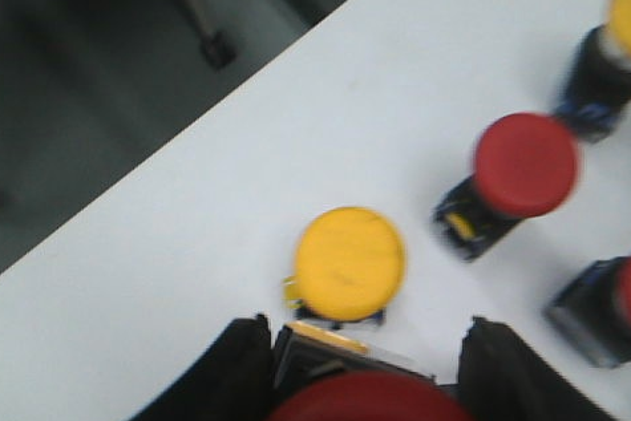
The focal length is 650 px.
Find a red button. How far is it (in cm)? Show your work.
Location: (526, 154)
Opposite edges: (526, 113), (526, 217)
Apparent span = 217 − 113 = 104 px
Real span ≈ 3.7 cm
Depth = focal length × real span ÷ apparent span = 650 × 3.7 ÷ 104 = 23.1 cm
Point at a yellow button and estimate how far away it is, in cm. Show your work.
Location: (348, 258)
Opposite edges: (350, 207), (350, 320)
Apparent span = 320 − 207 = 113 px
Real span ≈ 3.8 cm
Depth = focal length × real span ÷ apparent span = 650 × 3.8 ÷ 113 = 21.9 cm
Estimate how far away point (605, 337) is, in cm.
25.6
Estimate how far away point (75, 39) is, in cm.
112.0
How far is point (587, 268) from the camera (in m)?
0.282
